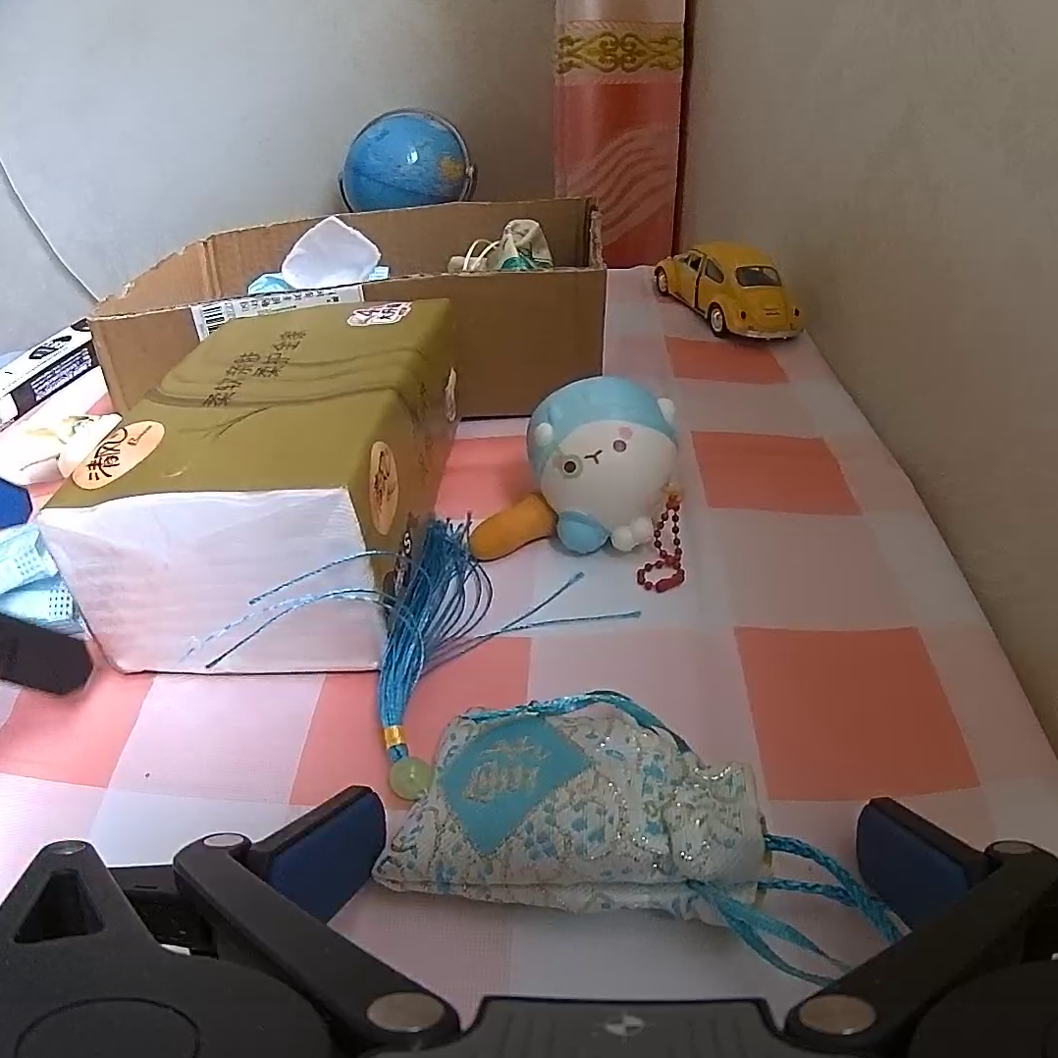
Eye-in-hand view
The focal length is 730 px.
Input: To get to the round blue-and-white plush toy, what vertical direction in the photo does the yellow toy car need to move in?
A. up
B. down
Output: B. down
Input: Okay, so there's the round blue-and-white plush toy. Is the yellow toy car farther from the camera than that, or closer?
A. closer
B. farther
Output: B. farther
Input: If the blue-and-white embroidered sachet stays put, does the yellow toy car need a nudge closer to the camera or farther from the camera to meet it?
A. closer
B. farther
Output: A. closer
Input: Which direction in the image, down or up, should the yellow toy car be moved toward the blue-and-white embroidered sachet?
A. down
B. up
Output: A. down
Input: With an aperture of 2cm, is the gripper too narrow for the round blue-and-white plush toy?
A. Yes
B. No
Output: A. Yes
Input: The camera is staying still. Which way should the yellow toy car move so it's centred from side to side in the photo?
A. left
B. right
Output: A. left
